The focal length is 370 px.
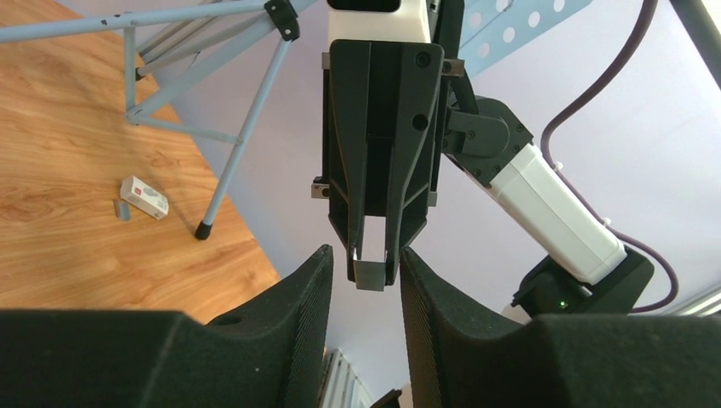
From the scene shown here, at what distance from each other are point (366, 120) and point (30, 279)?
296 millimetres

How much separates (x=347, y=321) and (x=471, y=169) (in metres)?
0.57

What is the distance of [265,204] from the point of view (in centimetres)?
75.5

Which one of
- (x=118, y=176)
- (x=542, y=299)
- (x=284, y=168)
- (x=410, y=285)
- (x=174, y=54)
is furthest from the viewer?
(x=284, y=168)

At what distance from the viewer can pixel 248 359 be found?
1.96 inches

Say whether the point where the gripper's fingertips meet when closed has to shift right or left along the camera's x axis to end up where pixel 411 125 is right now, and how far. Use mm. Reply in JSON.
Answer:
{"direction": "right", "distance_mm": 23}

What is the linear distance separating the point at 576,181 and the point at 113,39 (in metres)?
0.90

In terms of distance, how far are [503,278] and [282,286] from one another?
0.72 meters

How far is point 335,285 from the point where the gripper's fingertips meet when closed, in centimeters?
64.2

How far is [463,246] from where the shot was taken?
0.74 m

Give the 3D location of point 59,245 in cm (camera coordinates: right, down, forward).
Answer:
(-27.3, 3.3, 32.2)

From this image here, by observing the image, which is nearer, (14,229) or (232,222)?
(14,229)

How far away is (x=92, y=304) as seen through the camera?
318 mm

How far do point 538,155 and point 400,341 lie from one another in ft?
1.91

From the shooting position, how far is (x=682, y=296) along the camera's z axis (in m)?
0.73

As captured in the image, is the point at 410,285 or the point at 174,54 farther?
the point at 174,54

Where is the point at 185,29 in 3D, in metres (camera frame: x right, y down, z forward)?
(-0.358, -0.353, 0.718)

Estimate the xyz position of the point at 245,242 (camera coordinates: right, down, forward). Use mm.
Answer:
(-222, 64, 670)

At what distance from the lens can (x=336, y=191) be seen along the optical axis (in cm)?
21.8

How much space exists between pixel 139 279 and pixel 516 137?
1.298ft

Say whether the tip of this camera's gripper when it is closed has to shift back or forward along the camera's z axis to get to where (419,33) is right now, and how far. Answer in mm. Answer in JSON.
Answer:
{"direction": "forward", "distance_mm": 58}

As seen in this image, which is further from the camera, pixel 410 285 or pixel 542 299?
pixel 542 299

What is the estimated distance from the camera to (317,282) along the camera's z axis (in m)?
0.10

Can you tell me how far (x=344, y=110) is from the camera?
18.8 cm

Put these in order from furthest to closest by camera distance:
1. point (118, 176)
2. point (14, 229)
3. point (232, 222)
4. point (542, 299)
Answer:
point (232, 222), point (118, 176), point (542, 299), point (14, 229)

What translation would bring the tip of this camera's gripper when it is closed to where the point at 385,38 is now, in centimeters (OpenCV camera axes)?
(1.1, -11.5, 5.9)

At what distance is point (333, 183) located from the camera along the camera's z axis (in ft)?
0.70
